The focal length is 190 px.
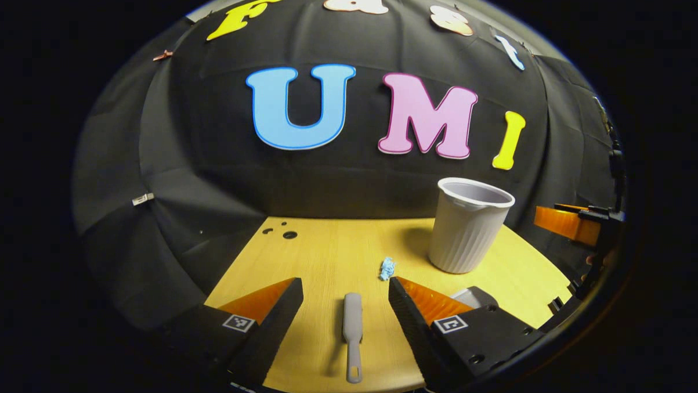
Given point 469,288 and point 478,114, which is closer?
point 469,288

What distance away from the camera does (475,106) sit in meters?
0.505

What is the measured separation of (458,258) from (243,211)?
30.68 inches

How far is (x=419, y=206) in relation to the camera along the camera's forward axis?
0.707 m

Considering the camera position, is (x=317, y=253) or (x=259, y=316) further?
(x=317, y=253)

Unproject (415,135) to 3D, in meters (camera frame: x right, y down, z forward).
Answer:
(0.226, -0.234, 0.569)

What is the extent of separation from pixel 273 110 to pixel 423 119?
1.625 ft

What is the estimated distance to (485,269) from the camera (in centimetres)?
43.7

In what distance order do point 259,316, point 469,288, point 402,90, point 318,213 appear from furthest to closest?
1. point 318,213
2. point 402,90
3. point 469,288
4. point 259,316

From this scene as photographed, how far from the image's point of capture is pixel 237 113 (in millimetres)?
487

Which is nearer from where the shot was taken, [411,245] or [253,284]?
[253,284]

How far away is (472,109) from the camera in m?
0.512

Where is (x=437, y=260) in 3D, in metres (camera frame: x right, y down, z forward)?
(0.254, 0.210, 0.463)

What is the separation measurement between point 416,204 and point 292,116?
57.9 centimetres

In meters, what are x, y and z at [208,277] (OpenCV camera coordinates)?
(-0.557, 0.368, 0.511)

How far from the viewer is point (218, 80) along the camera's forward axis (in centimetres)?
41.2

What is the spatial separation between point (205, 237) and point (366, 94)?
86.9 centimetres

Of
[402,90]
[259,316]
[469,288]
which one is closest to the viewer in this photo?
[259,316]

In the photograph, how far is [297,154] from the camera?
1.921 feet

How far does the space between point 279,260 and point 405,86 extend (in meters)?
0.736

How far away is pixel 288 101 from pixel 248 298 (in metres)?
0.589

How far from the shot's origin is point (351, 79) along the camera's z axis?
475 millimetres

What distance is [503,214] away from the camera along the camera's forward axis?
321 millimetres
